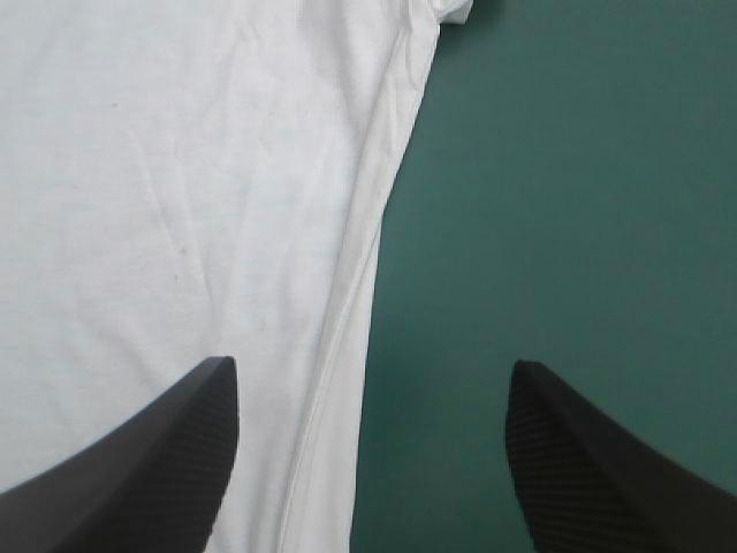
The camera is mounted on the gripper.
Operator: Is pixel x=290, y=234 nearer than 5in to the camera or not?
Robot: no
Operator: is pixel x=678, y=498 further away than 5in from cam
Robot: no
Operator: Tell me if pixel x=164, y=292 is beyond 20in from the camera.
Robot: no
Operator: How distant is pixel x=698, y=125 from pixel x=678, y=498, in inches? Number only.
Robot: 12.7
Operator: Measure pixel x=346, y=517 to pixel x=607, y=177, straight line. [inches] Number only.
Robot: 9.3
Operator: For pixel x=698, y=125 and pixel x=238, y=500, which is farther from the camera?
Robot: pixel x=698, y=125
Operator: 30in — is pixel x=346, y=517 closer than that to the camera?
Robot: yes
